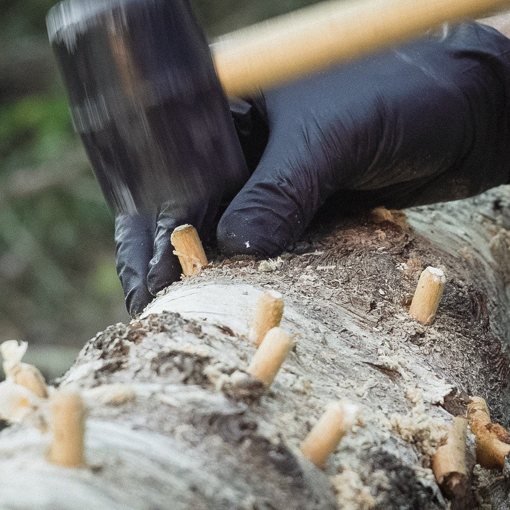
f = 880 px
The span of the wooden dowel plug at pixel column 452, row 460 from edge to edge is 0.4 inches.
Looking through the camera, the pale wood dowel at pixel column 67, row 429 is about 7.9 inches away.
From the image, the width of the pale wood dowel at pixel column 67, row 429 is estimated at 0.3 inches.
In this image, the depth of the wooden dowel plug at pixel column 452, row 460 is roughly 10.0 inches.
